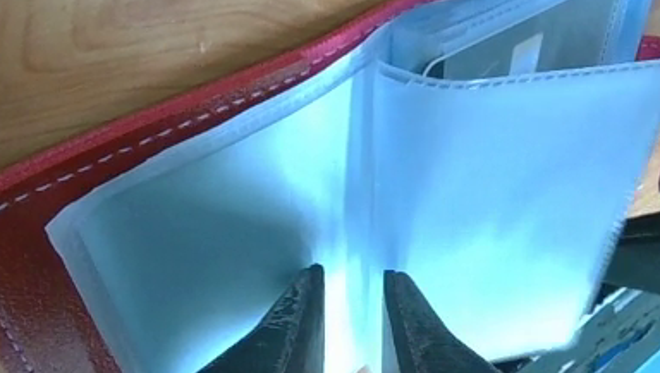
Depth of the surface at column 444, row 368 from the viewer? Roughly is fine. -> About 93 millimetres from the camera.
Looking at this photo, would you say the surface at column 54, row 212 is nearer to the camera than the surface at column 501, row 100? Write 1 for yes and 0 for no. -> 1
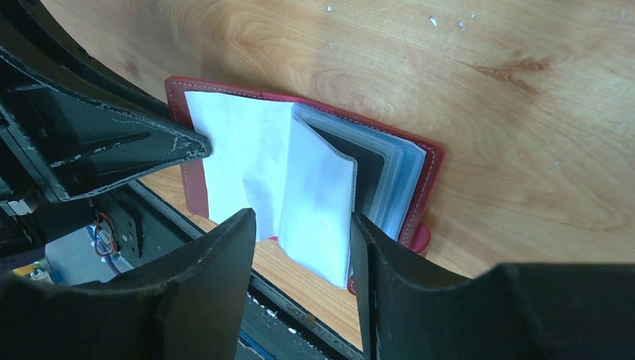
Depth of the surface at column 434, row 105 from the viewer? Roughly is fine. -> About 139 millimetres from the camera.
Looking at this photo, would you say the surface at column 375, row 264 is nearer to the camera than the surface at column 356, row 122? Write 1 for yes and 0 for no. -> 1
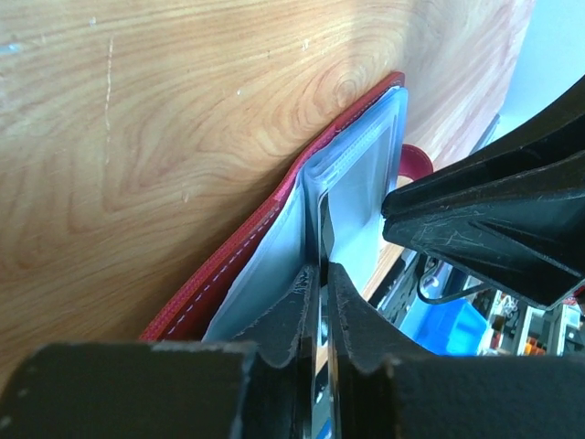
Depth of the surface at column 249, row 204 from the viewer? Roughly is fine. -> About 112 millimetres from the camera.
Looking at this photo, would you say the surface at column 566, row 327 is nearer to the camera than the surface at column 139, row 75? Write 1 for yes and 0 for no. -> 0
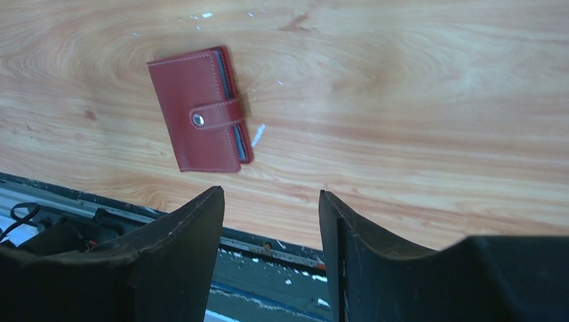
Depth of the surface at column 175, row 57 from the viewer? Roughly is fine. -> About 232 millimetres from the camera.
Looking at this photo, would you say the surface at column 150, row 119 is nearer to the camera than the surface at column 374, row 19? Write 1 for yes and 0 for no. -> 0
